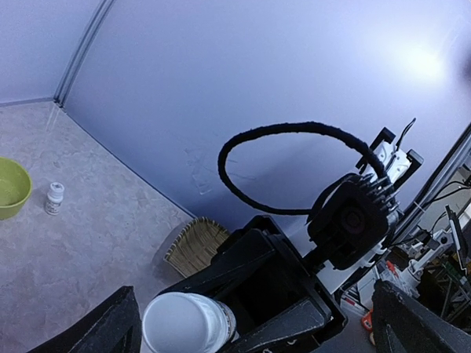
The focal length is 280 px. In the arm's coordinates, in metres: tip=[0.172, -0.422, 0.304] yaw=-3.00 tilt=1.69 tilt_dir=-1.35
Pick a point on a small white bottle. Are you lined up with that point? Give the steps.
Small white bottle: pixel (56, 188)
Where the gripper would land, going straight down: (223, 331)
Offset right in the image ≈ -0.219 m
Offset up in the image ≈ 0.267 m
Image right, in the arm's axes = (cos(yaw), sin(yaw)) = (cos(-3.00), sin(-3.00)) = (-0.990, -0.141)
Image up, in the arm's axes = (-sin(yaw), cos(yaw)) = (0.141, -0.990)
Move = offset right * image right + offset up * image up = -0.219 * (-0.990, -0.141) + 0.267 * (0.141, -0.990) = (0.254, -0.233) m
Goal = tip + move = (0.172, -0.422) + (0.254, -0.233) = (0.426, -0.655) m
Length of the move = sqrt(0.254^2 + (-0.233)^2) = 0.345 m
Lined up (within 0.02 m)? 0.345 >= 0.02, so no
